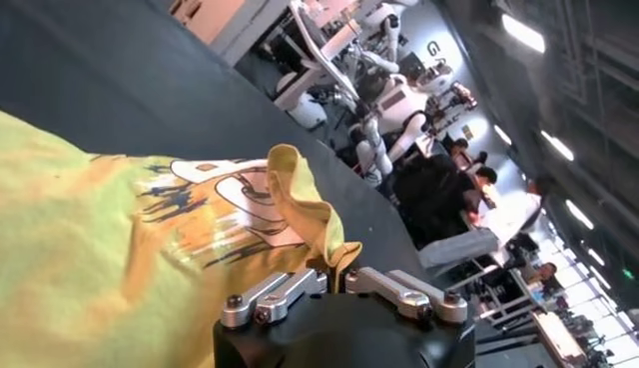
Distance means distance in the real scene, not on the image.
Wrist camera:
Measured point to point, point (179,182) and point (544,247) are 6.36 m apart.
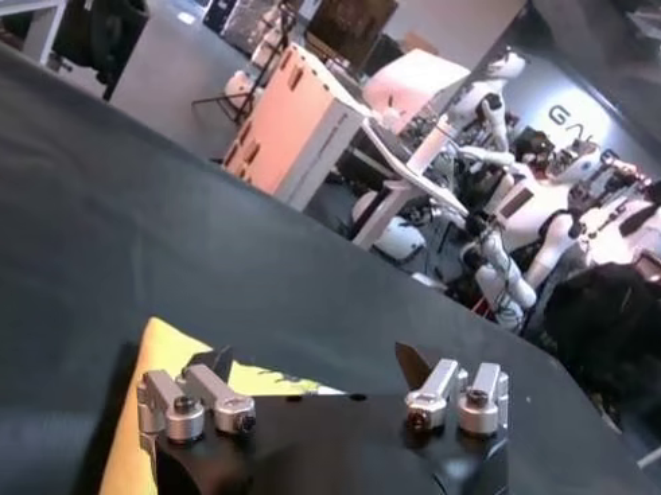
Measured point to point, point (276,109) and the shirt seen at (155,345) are 1.40 m apart.
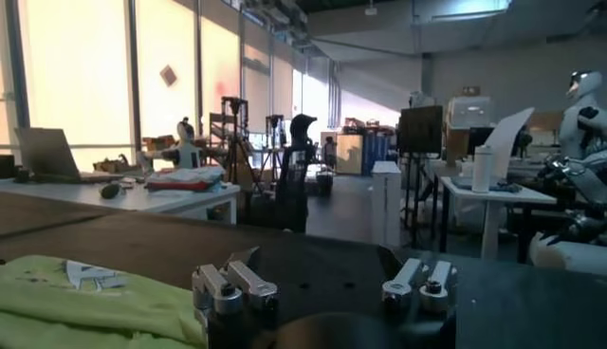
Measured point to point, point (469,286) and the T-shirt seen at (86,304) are 0.55 m apart.
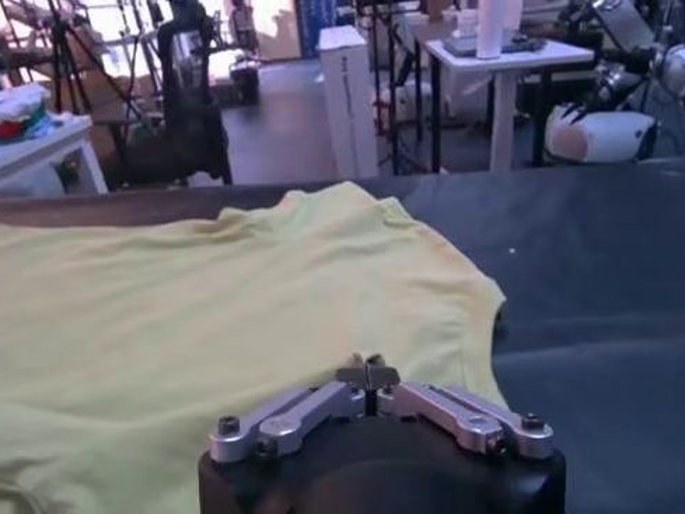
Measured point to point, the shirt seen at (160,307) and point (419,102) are 3.19 m apart.
